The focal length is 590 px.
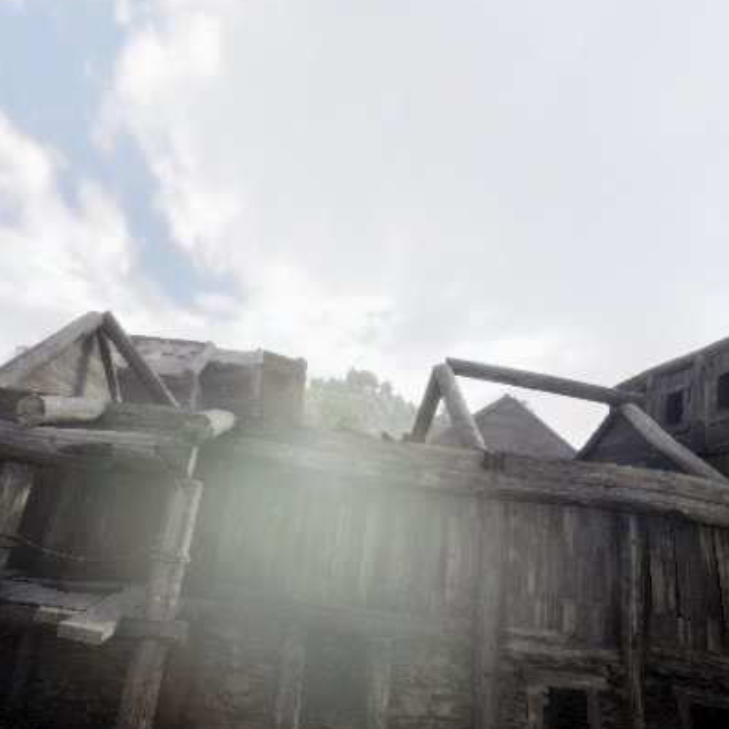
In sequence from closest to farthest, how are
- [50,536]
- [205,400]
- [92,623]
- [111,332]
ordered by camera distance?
[92,623] < [50,536] < [111,332] < [205,400]

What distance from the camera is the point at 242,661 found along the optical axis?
8.85m

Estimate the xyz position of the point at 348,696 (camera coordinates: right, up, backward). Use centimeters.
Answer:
(-35, -728, -1215)

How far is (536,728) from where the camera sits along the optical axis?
8.97 m

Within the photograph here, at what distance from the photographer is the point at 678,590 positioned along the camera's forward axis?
32.7ft

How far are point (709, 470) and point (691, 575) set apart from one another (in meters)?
2.39

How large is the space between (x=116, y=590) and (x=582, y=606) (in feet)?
24.5

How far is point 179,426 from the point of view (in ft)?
32.6

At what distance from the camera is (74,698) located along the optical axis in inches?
331

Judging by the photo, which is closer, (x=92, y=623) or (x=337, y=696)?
(x=92, y=623)

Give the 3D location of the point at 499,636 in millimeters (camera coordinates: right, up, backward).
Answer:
(2193, -4464, -9379)

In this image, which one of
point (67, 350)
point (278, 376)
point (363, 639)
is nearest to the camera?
point (67, 350)

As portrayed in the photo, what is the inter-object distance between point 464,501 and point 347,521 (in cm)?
208

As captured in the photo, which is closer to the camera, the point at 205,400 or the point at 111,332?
the point at 111,332

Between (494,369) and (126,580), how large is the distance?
34.6 feet

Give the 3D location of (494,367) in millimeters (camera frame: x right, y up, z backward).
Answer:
(3358, -156, -15894)

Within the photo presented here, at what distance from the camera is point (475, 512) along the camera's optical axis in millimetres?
10098

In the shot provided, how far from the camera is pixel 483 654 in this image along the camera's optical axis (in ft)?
30.0

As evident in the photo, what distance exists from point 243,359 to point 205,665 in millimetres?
19743

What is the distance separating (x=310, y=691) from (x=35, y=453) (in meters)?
8.54

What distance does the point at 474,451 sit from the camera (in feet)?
34.2

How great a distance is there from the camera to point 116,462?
24.4 ft

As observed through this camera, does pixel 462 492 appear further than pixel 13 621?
Yes
